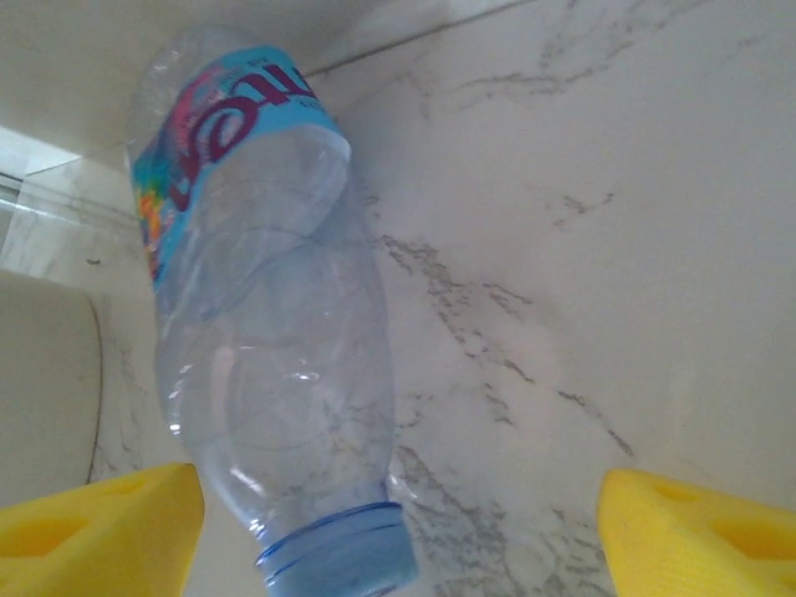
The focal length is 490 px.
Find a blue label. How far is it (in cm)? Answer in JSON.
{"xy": [250, 93], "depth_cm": 14.5}
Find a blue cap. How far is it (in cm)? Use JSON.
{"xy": [352, 552], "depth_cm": 8.9}
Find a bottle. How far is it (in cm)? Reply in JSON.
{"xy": [275, 367], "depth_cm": 11.6}
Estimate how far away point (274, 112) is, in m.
0.14
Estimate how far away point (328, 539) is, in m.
0.09
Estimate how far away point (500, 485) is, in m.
0.12
